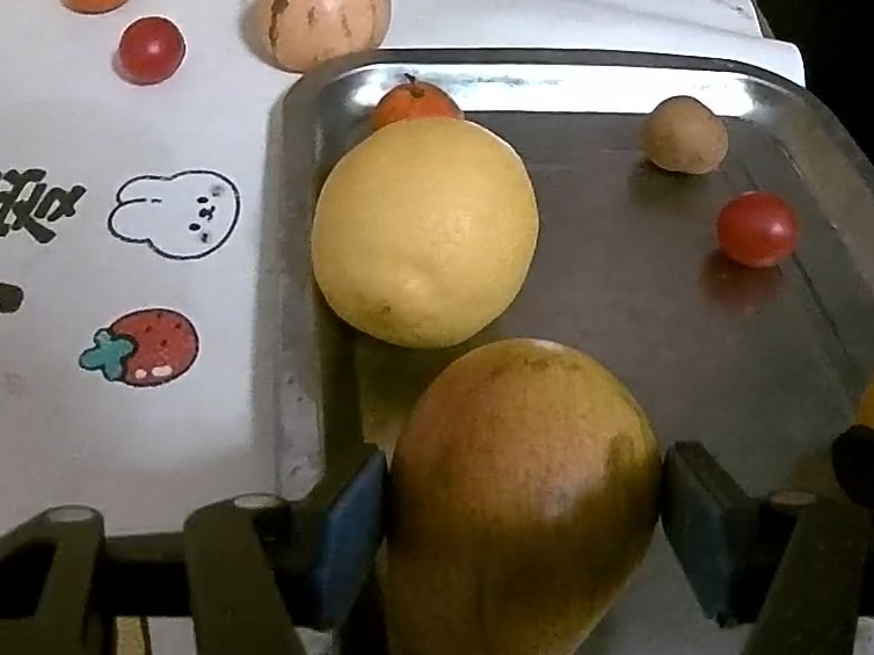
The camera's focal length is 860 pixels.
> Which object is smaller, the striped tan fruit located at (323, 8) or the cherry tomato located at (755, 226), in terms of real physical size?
the cherry tomato
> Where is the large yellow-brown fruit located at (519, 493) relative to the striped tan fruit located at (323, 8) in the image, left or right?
right
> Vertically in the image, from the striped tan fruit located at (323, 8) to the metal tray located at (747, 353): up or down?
down
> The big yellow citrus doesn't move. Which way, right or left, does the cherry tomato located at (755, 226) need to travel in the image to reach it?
left
